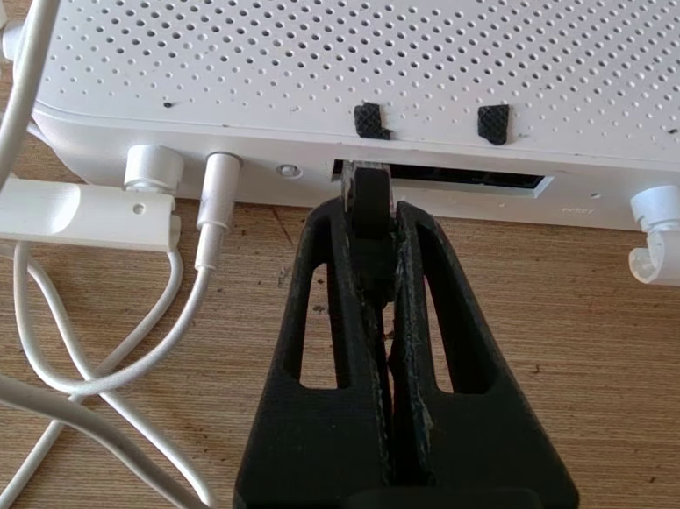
Camera distance of the spot at 403,34? Answer in a sentence.
=> The spot at 403,34 sits 0.141 metres from the camera.
Let me know whether the spot at 587,144 is farther from the camera than 0.3 metres.
=> no
the depth at the spot at 340,15? Answer in a sentence.
=> The distance between the lens and the spot at 340,15 is 0.141 metres.
